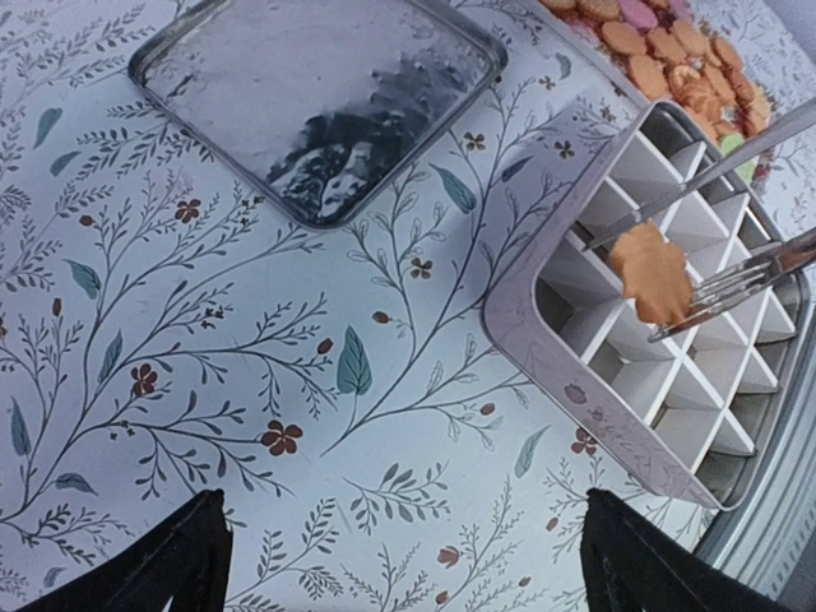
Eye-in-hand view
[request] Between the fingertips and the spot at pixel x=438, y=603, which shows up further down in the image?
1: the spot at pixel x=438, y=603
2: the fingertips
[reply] 1
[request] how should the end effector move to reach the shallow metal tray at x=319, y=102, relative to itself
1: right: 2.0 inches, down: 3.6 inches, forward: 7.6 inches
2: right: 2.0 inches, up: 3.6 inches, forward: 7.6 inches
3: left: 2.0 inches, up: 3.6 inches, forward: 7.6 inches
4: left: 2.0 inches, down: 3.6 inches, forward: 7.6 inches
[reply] 3
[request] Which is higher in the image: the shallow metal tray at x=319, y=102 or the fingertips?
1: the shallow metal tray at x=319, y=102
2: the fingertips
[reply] 1
